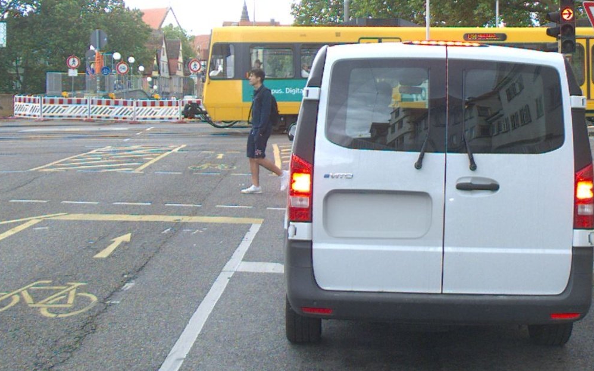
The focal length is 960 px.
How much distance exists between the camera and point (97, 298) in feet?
25.2

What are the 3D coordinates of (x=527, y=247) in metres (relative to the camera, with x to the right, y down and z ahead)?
(1.31, 0.34, 5.41)

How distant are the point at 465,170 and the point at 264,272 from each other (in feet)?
12.4

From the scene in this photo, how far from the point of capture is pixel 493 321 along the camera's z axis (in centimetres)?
541

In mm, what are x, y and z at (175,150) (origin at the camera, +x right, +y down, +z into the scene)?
(-3056, -852, 24859)

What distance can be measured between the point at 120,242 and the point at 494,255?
225 inches

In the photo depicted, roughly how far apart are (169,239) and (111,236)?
0.62 metres

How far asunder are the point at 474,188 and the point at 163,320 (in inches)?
106

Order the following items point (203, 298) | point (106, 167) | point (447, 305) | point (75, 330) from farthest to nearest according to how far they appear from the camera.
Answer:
point (106, 167) → point (203, 298) → point (75, 330) → point (447, 305)

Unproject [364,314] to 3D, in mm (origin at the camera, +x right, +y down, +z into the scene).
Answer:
(376, 681, 5365)

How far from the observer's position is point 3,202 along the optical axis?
13567 millimetres

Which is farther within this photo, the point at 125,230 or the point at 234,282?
the point at 125,230

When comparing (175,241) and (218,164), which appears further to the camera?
(218,164)

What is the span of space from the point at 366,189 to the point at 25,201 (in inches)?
361

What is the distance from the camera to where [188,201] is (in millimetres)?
13818

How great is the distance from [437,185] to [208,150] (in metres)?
20.0

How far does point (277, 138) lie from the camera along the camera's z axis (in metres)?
14.9

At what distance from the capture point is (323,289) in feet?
18.0

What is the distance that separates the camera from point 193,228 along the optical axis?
37.4ft

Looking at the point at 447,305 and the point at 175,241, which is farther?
the point at 175,241

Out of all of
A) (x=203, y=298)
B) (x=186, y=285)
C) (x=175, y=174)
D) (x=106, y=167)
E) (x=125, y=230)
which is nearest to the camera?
(x=203, y=298)

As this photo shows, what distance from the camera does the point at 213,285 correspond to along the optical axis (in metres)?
8.19

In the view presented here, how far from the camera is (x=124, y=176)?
17564 mm
